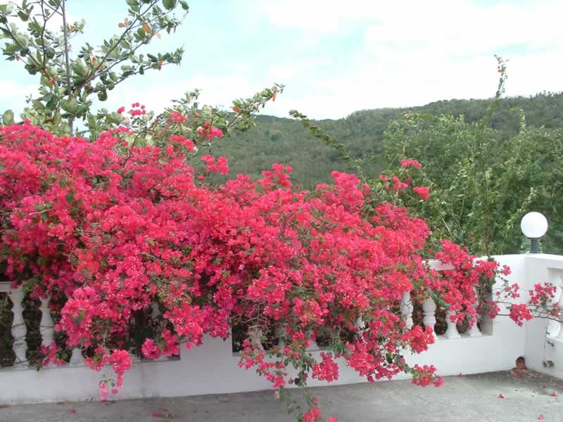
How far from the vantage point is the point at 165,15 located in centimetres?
548

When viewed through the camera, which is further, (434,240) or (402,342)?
(434,240)

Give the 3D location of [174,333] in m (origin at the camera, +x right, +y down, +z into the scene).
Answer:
(-0.65, 0.75, 3.22)

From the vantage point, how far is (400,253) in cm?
355

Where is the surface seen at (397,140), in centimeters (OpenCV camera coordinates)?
(203, -124, 929)

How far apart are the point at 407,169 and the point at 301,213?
8.83 feet

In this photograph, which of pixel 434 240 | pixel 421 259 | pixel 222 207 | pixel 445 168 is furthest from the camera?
pixel 445 168

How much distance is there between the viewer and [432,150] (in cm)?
962

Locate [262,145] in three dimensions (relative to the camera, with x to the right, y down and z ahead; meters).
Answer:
(-0.48, -1.71, 13.74)

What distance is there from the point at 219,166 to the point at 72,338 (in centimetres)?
147

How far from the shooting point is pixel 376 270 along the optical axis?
10.7ft

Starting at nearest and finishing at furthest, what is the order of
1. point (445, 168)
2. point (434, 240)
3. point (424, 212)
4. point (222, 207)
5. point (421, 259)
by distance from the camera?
point (222, 207) < point (421, 259) < point (434, 240) < point (424, 212) < point (445, 168)

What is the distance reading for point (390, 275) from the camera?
10.5 feet

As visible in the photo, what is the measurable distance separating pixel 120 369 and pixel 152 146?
184cm

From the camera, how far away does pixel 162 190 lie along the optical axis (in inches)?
135

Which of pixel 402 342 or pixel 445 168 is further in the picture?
pixel 445 168

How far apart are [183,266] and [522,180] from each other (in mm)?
5808

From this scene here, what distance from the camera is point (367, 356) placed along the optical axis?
309 centimetres

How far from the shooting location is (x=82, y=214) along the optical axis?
10.3 ft

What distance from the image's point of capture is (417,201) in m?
5.57

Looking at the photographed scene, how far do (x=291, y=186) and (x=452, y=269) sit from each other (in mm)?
1480

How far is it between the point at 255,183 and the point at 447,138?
6392mm

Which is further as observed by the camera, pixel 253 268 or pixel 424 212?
pixel 424 212
